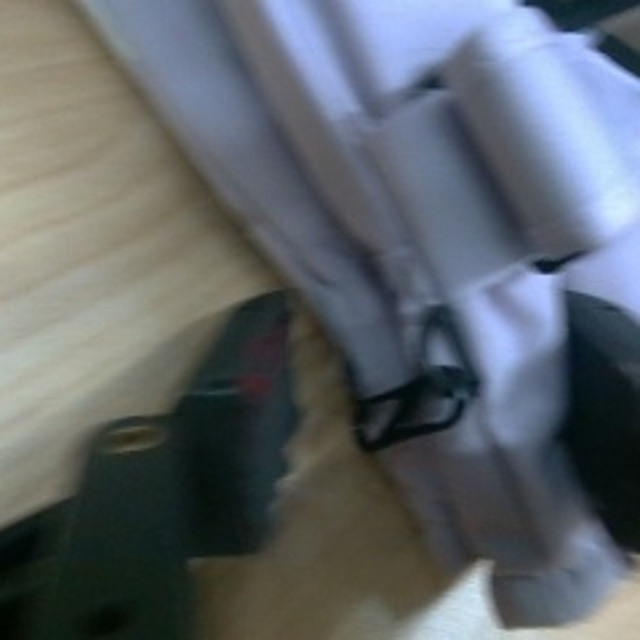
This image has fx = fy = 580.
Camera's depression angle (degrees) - 62 degrees
